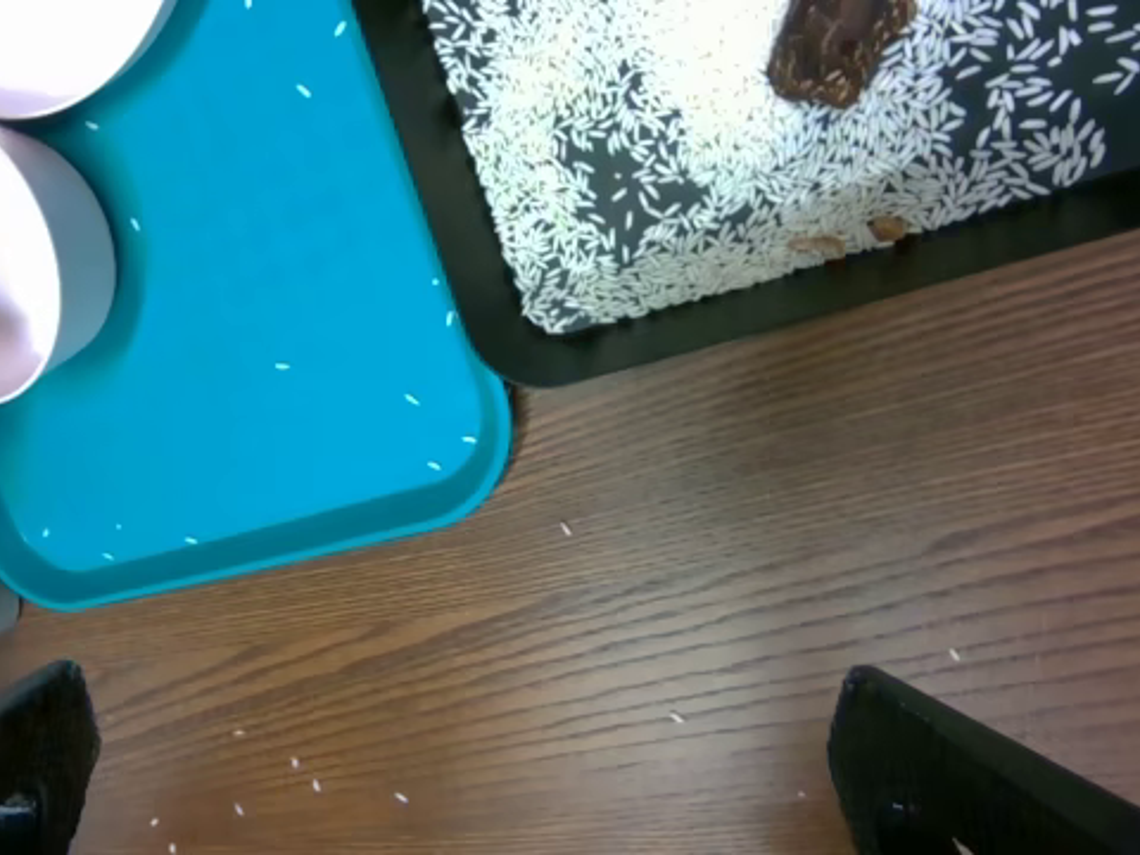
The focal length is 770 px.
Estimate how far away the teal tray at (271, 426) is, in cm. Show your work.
Actual size ≈ 20.8 cm
Opposite edges: (86, 103), (272, 563)
Size in the image = sqrt((272 - 86)^2 + (563 - 103)^2) = 496 px
Distance from the camera = focal length * actual size / size in the image = 770 * 20.8 / 496 = 32.3 cm
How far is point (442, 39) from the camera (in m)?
0.265
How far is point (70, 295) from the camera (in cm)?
29.6
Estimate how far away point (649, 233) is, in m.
0.263
